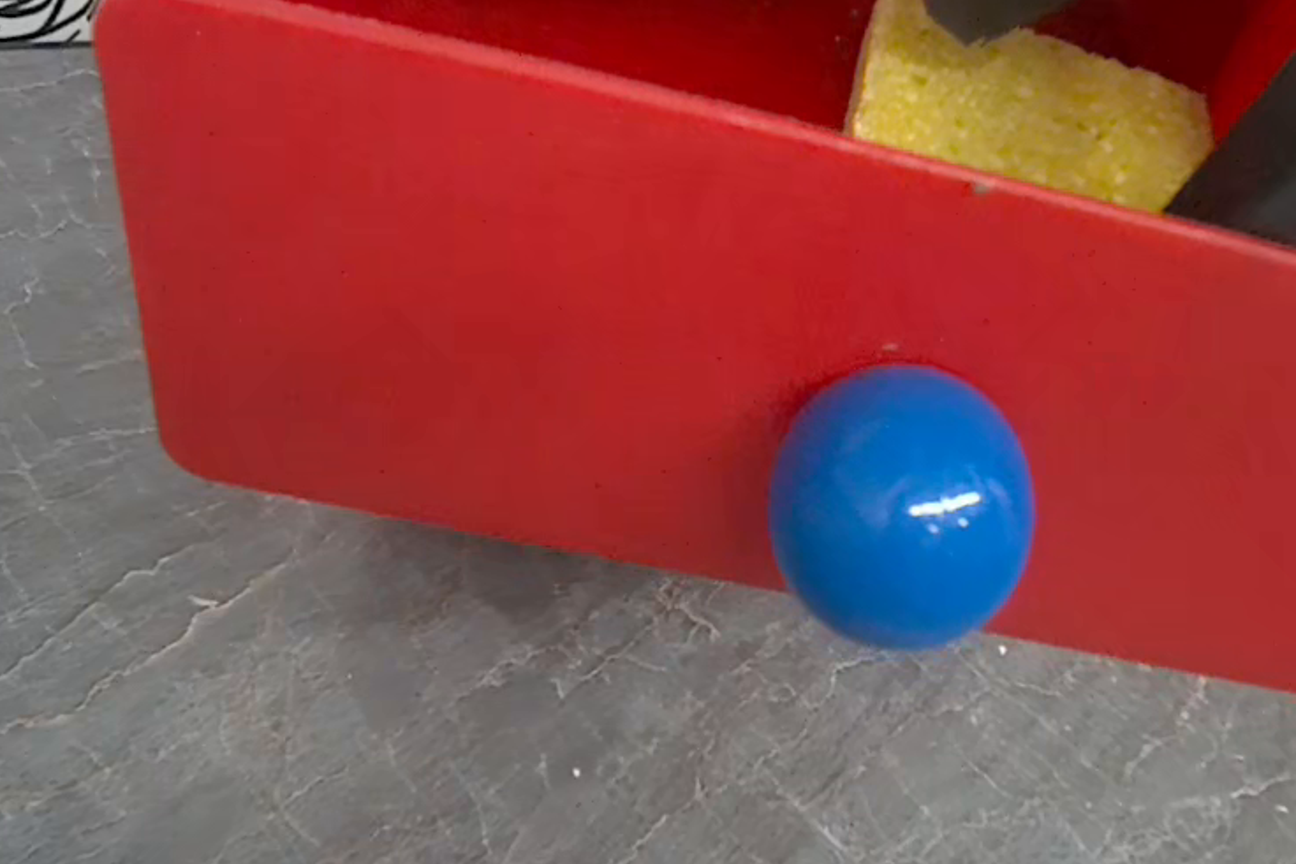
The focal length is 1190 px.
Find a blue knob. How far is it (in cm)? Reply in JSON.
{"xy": [905, 468], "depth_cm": 12.7}
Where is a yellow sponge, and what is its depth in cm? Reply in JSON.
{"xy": [1036, 109], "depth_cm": 22.8}
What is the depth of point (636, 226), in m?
0.13
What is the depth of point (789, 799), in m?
0.31
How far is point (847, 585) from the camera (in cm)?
13.0
